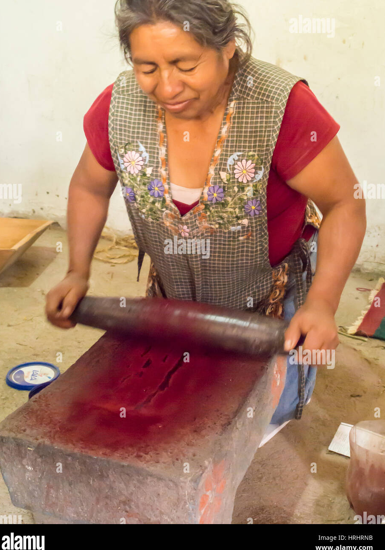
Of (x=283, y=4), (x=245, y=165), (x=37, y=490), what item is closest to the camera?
(x=37, y=490)

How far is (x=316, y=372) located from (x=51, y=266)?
1.99m

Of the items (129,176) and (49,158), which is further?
(49,158)

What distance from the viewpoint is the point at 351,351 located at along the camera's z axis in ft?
9.50

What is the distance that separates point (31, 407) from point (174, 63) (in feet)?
3.09

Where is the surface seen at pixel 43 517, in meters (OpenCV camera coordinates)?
(-0.39, 0.64, 1.44)

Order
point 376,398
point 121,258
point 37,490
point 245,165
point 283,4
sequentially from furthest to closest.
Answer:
point 121,258 → point 283,4 → point 376,398 → point 245,165 → point 37,490

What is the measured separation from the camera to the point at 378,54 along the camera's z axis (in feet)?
10.5

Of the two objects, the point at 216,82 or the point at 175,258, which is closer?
the point at 216,82

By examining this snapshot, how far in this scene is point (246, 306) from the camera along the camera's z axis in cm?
191

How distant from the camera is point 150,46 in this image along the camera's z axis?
1295mm

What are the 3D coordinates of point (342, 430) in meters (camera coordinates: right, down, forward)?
(0.64, 0.66, 2.33)

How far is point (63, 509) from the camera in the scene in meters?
1.35

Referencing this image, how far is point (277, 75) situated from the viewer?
1.58 metres

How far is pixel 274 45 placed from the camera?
3.38 meters

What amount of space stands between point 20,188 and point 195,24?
3384 mm

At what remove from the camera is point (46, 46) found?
3840mm

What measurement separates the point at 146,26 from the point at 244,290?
0.92 metres

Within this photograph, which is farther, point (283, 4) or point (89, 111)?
point (283, 4)

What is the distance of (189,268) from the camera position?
1.82 metres

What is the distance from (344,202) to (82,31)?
2850 millimetres

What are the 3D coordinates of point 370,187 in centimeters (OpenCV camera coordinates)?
(115, -56, 351)

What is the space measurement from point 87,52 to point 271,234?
8.63 ft
